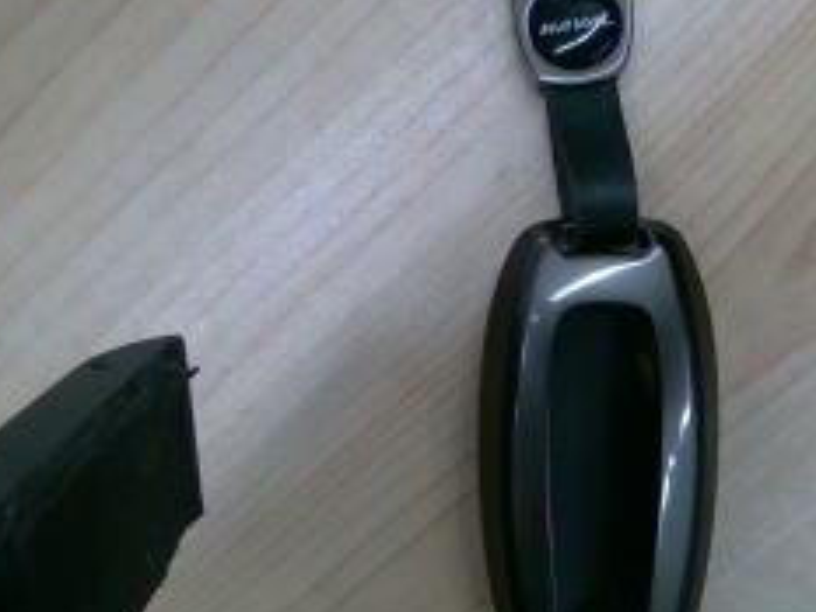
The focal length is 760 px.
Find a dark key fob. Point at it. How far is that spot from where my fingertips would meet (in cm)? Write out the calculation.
Where the fingertips would meet: pixel (506, 376), depth ~ 11.4 cm
Dark key fob: pixel (597, 354), depth ~ 12.7 cm
Forward = object depth - fingertip depth = 12.7 - 11.4 = 1.3 cm
Right of the fingertips ~ 1.6 cm
Down from the fingertips ~ -0.3 cm
Straight-line distance = sqrt(forward**2 + right**2 + down**2) = sqrt(1.3**2 + 1.6**2 + (-0.3)**2) = 2.1 cm
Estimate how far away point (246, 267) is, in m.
0.146
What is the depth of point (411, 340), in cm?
14.6
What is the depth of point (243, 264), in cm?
14.6
